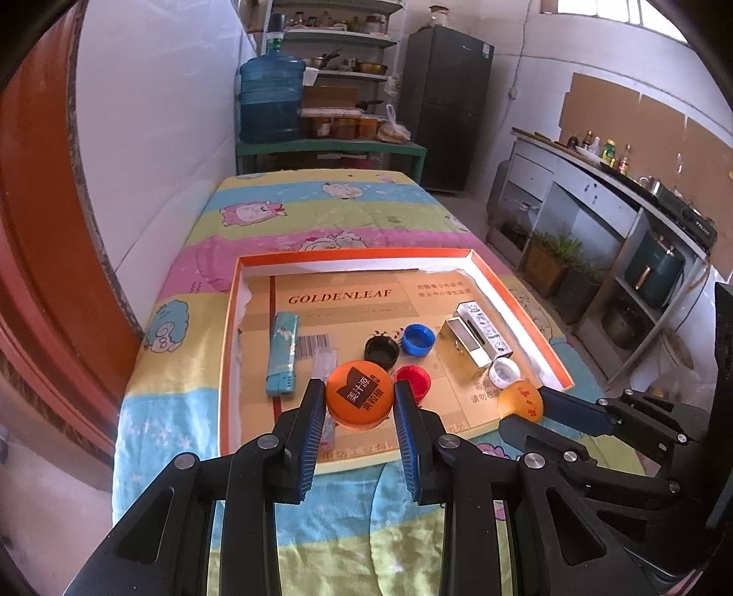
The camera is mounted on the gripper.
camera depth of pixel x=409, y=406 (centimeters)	10.0
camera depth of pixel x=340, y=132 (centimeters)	103.5
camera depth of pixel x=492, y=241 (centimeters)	161.2
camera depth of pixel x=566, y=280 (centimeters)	110.9
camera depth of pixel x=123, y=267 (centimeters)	20.6
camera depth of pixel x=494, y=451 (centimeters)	18.9
